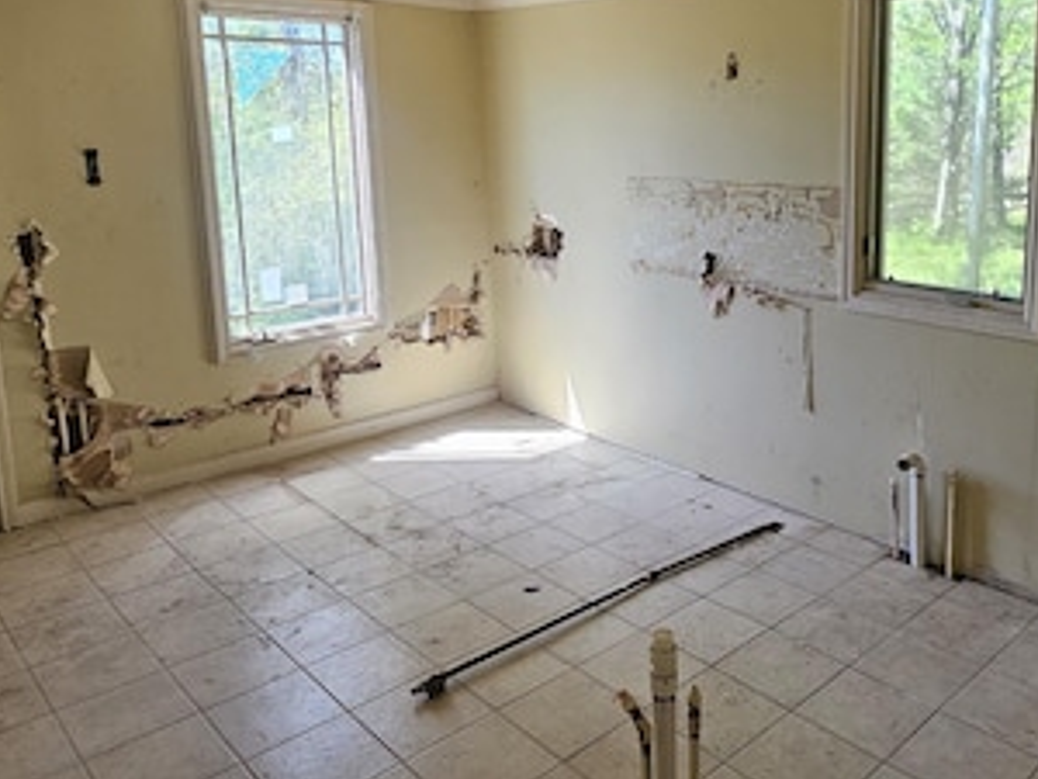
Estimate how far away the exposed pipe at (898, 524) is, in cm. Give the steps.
Edge pixels: (900, 475), (900, 561)
Actual size ≈ 34.4 cm
Size in the image = 561 − 475 = 86 px
Focal length ≈ 900 px
Distance from the camera = focal length × actual size / size in the image = 900 × 34.4 / 86 = 360.0 cm
